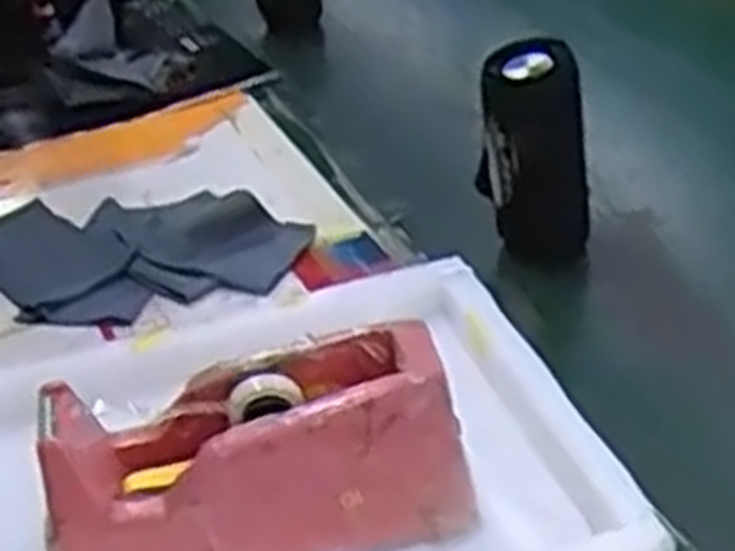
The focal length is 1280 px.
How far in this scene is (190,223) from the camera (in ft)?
3.056

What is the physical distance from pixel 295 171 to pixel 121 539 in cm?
51.7

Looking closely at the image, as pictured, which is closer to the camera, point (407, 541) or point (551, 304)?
point (407, 541)

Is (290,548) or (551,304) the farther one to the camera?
(551,304)

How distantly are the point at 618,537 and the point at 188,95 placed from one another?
0.725 m

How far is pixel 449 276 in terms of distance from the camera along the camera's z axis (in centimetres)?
81.0

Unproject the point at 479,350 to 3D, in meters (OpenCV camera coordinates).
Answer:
(0.063, 0.042, 0.714)

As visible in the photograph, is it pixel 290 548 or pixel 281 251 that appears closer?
pixel 290 548

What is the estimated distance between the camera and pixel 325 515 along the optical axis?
2.003 ft

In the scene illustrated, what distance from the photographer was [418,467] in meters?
0.610

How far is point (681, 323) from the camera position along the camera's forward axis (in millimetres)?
875

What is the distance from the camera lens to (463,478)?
0.623 meters

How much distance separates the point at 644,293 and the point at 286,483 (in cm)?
38.7

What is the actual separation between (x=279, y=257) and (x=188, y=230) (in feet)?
0.223

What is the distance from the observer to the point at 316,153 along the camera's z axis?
108.2 centimetres

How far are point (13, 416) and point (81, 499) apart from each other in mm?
169

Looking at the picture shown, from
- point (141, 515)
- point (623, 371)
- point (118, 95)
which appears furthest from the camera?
point (118, 95)

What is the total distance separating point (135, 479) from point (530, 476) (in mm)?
192

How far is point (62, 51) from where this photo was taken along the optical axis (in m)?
1.206

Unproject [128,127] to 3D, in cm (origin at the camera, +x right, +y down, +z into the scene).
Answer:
(-21.3, -13.2, 118.3)

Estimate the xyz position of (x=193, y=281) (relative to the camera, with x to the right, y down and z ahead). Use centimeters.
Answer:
(-11.6, 0.5, 87.8)

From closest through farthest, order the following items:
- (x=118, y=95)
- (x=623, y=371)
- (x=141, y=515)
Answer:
(x=141, y=515)
(x=623, y=371)
(x=118, y=95)

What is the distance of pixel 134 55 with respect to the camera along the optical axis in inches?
50.28
